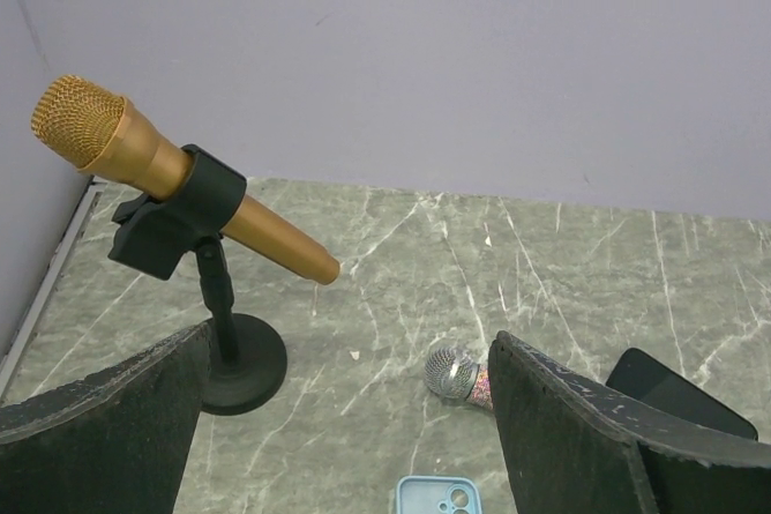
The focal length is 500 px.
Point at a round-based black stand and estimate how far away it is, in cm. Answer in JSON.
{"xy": [246, 380], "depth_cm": 48.2}
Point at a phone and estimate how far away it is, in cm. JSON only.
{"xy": [440, 508], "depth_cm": 44.2}
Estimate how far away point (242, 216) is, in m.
0.34
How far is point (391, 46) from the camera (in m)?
0.56
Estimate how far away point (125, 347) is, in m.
0.50
